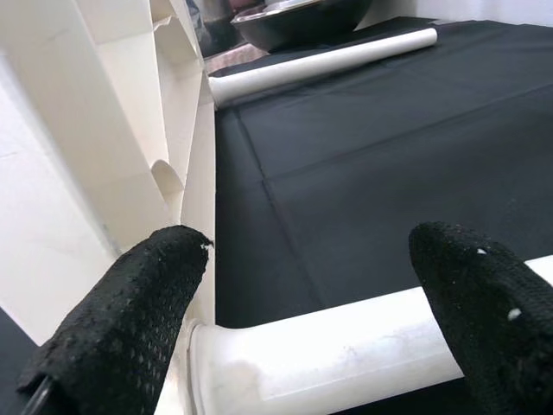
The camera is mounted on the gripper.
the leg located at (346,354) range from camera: 0.13 metres
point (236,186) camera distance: 0.36 metres
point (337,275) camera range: 0.23 metres
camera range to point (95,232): 0.10 metres
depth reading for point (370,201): 0.29 metres
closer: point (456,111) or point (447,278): point (447,278)
